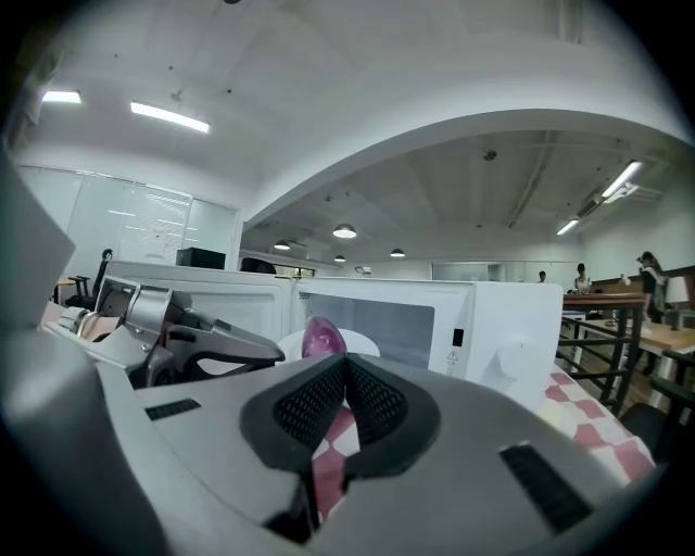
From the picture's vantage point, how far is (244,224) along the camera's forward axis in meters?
3.024

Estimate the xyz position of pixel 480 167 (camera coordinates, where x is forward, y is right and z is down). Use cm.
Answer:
(207.5, 225.0, -185.4)

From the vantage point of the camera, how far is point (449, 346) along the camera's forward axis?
0.586ft

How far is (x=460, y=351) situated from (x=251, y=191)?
3969 millimetres

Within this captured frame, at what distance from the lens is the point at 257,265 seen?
3.502 feet

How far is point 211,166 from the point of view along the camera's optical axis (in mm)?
2224

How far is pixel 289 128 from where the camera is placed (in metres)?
2.039

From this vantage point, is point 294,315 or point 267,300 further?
point 294,315

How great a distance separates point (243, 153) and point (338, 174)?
257.2cm

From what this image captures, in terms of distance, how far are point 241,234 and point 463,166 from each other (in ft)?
14.135

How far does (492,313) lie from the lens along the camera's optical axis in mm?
134

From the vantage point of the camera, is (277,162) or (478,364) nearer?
(478,364)

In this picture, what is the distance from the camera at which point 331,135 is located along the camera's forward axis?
5.103 ft

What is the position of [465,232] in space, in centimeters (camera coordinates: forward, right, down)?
(423.8, 344.8, -126.6)

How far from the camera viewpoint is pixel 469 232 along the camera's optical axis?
164.35 inches

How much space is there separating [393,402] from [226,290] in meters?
0.307

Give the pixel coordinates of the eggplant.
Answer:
(323, 337)

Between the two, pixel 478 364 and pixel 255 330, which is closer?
pixel 478 364
